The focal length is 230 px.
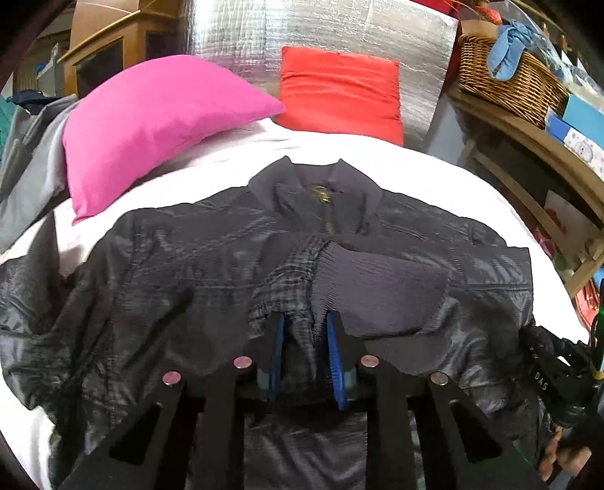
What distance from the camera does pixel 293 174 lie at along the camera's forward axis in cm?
26.8

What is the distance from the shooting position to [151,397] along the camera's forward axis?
0.05 m

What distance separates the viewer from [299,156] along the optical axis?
1.167ft

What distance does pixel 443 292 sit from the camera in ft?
0.49

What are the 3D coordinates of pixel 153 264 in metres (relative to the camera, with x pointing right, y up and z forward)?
(-0.125, -0.005, 0.167)

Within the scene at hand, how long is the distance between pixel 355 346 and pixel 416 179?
0.39 m

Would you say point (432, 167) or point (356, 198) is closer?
point (356, 198)

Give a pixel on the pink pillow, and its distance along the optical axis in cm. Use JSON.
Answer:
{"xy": [151, 124], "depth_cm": 22.9}

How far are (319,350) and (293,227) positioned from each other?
0.404 ft

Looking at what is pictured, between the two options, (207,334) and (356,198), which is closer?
(207,334)

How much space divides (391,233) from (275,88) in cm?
75.1

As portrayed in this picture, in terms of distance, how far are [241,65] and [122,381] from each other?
0.92 metres

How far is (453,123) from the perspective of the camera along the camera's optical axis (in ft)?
2.36

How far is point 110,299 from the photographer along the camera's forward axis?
135 millimetres

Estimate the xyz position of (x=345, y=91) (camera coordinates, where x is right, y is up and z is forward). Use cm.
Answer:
(12.6, 48.6, 53.8)

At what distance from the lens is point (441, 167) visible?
47.2 cm

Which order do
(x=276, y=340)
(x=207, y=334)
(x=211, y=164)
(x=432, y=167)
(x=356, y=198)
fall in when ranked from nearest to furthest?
(x=276, y=340), (x=207, y=334), (x=356, y=198), (x=211, y=164), (x=432, y=167)

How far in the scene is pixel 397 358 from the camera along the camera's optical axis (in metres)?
0.13
